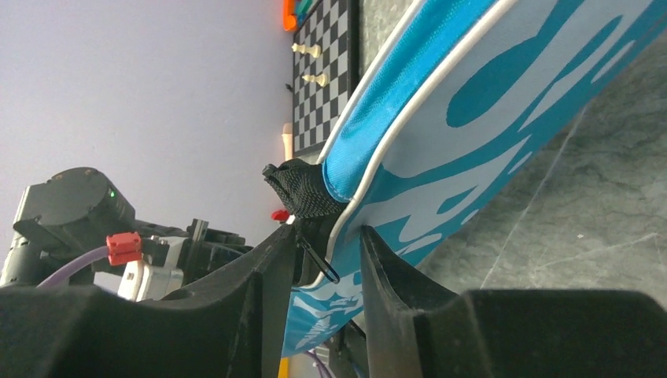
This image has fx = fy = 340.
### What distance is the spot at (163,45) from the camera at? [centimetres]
Approximately 77.4 cm.

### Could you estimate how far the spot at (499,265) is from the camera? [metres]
It's roughly 0.330 m from the lens.

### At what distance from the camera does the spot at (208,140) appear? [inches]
Somewhere near 33.3 in.

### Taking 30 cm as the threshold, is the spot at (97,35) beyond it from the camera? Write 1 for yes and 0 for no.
1

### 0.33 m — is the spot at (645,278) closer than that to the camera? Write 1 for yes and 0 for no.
1

